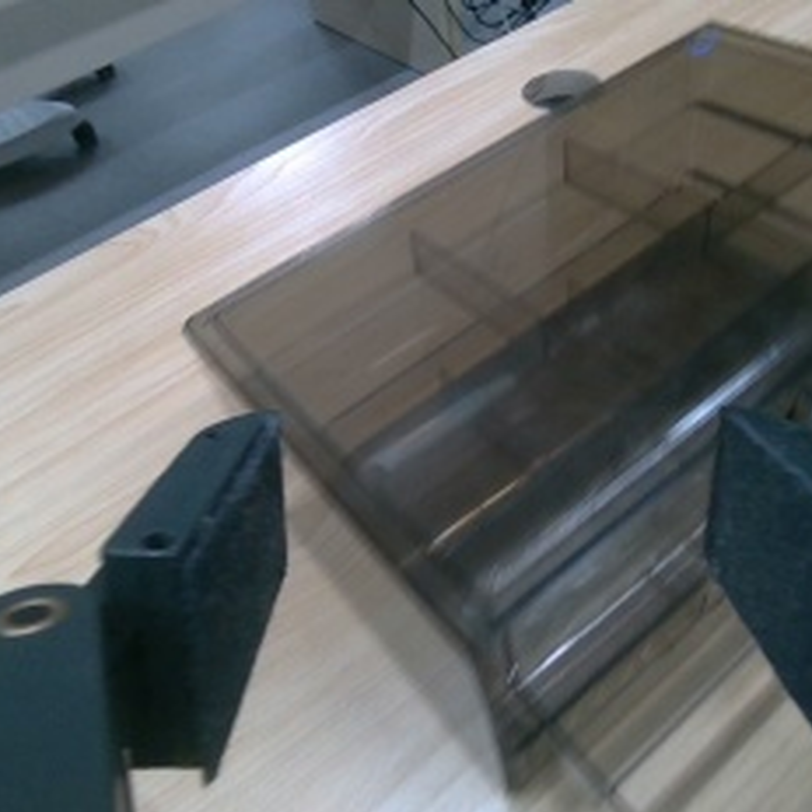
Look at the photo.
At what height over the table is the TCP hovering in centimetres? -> about 14.7 centimetres
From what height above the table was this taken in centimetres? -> about 24.0 centimetres
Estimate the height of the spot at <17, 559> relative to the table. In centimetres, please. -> about 0.0 centimetres
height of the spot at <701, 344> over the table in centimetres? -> about 9.3 centimetres
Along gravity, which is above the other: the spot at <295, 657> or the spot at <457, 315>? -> the spot at <457, 315>
